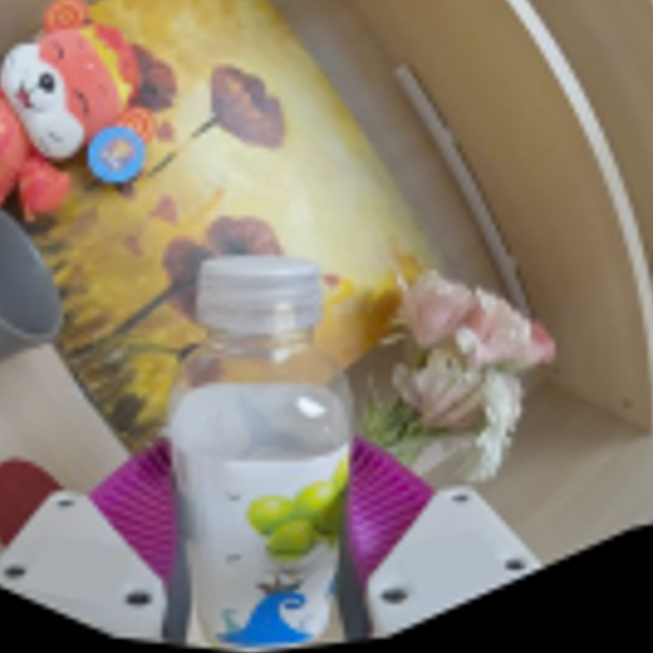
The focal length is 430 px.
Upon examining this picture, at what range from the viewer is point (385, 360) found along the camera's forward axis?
542mm

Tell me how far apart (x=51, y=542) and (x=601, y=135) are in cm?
42.2

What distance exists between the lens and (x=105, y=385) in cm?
37.3

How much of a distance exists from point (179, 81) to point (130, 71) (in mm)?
85

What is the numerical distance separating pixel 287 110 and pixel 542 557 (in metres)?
0.556

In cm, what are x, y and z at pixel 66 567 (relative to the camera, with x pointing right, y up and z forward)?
(-5.1, -5.4, 6.7)

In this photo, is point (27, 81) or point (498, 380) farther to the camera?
point (498, 380)

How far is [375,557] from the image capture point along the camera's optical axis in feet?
0.291

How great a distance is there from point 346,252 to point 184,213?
0.174 m

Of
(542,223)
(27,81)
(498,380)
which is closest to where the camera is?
(27,81)

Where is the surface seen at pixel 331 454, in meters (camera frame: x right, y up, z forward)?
(0.002, -0.035, 0.115)

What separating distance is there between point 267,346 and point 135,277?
0.307 metres

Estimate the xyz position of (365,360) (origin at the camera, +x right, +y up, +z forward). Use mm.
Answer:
(50, -44, 538)

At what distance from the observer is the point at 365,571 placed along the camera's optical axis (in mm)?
83

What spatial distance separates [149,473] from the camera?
11.7 cm

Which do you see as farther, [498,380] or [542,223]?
[542,223]

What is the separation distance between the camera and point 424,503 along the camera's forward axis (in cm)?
11.0

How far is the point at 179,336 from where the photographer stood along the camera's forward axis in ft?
1.295

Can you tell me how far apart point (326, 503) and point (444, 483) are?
50.4 centimetres

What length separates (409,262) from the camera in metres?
0.485

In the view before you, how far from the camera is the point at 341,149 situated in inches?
17.47

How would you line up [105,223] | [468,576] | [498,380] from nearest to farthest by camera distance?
1. [468,576]
2. [105,223]
3. [498,380]

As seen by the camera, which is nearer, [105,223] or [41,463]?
[41,463]
